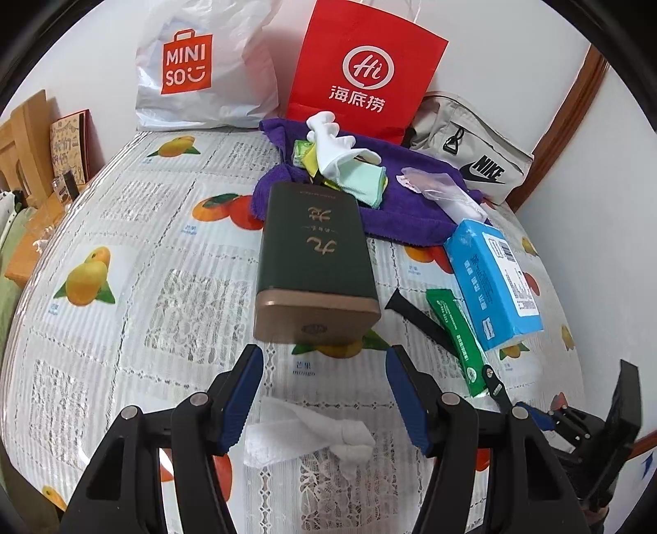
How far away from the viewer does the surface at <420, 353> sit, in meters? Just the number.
0.219

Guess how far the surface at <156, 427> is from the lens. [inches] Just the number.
2.4

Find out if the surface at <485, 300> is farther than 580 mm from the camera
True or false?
False.

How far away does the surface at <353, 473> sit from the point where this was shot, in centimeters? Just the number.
14.6

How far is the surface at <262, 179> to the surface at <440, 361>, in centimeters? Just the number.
25.5

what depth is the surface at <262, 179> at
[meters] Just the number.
0.238

